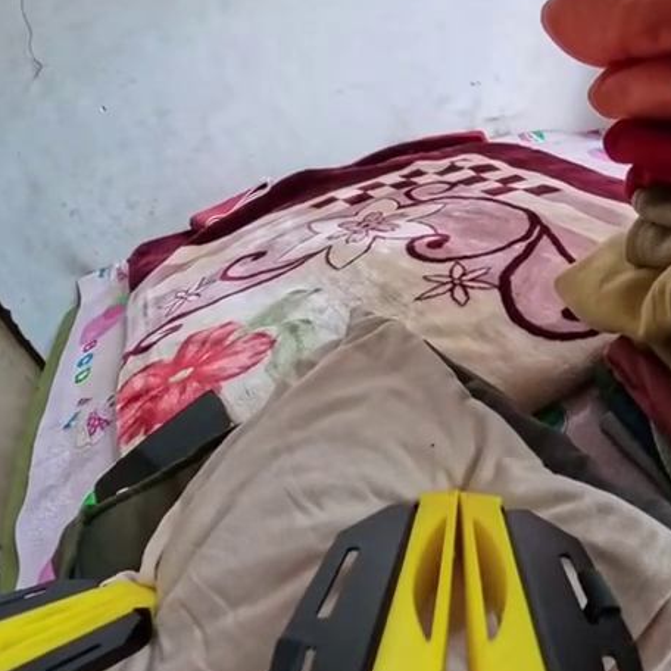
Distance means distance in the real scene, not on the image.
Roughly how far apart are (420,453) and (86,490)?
0.54m

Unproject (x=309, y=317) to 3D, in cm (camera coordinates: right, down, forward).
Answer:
(-3.7, -2.7, 61.3)

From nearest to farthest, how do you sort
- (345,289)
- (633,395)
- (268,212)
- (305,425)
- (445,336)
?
(305,425)
(633,395)
(445,336)
(345,289)
(268,212)

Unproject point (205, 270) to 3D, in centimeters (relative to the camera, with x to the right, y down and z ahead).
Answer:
(-28.3, -15.2, 92.5)

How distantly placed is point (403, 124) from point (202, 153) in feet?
2.09

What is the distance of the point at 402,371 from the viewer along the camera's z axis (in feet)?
0.71

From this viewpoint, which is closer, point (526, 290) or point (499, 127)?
point (526, 290)

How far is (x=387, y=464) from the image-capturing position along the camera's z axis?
0.564 ft

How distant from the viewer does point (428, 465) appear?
0.543ft

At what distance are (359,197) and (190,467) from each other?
889mm

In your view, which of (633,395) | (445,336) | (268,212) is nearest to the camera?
(633,395)

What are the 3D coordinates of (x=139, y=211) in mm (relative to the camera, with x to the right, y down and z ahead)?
(-599, -406, 1240)

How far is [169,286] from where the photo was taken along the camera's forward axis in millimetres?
913

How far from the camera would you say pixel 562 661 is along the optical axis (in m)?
0.05

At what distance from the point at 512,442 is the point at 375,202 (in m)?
0.90

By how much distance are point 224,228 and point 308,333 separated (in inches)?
25.82

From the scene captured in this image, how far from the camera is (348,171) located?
49.57 inches

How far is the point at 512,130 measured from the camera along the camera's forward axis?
1470 millimetres

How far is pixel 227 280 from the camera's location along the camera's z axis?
2.729 feet

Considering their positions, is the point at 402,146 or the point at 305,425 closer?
the point at 305,425

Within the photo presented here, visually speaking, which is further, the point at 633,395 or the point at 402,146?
the point at 402,146

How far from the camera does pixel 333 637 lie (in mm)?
62

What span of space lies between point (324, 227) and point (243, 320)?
1.140 feet
